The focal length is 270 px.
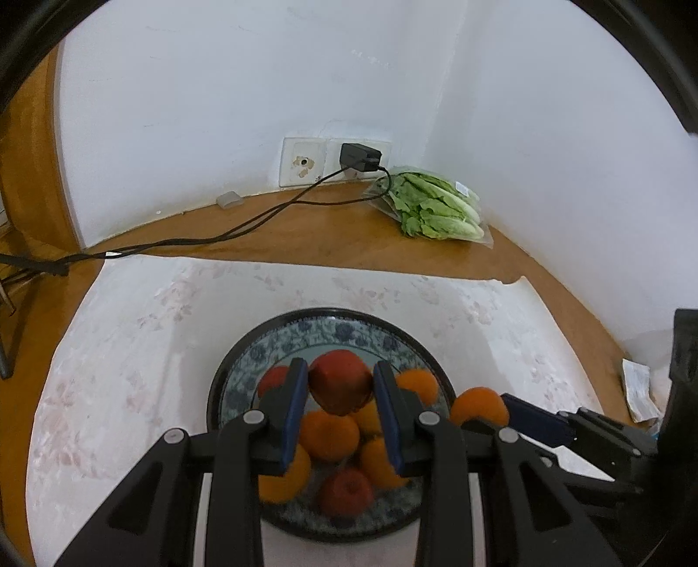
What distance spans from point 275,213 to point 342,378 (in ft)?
0.837

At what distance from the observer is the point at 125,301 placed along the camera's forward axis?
0.644 feet

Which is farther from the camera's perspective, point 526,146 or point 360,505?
point 526,146

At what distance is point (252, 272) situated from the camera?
0.871 ft

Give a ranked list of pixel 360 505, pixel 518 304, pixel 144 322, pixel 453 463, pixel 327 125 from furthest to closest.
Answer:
pixel 327 125
pixel 518 304
pixel 144 322
pixel 360 505
pixel 453 463

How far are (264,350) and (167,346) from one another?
8.2cm

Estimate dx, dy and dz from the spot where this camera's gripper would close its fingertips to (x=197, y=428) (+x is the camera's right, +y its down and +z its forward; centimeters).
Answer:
(-9.2, 5.1, 1.3)

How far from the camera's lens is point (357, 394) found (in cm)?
11.7

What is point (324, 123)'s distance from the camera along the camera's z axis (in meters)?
0.386

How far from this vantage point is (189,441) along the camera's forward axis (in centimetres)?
6.7

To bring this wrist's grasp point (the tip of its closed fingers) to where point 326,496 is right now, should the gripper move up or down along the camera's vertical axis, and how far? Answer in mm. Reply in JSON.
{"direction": "down", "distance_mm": 70}

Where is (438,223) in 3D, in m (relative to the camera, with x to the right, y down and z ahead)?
(0.162, -0.119, 0.398)

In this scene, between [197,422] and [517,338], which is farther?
[517,338]

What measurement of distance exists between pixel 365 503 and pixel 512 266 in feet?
1.547

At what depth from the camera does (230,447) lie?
0.063 meters

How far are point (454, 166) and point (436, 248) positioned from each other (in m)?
0.331

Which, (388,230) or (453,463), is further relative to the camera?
(388,230)

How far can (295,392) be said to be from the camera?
94 millimetres

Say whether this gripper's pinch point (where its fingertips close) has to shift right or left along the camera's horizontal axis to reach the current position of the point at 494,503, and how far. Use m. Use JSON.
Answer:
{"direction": "right", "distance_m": 0.044}

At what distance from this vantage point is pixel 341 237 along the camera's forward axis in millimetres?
350

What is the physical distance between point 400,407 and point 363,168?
42.1cm

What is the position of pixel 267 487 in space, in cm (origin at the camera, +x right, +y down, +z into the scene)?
(-3.6, 9.6, 10.7)

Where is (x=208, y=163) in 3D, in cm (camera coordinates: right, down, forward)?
(-18.1, -18.9, 31.0)

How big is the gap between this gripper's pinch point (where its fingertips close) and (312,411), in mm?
39

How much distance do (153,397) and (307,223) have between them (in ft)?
0.941

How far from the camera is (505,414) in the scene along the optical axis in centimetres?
11.8

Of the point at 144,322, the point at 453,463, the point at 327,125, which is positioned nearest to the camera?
the point at 453,463
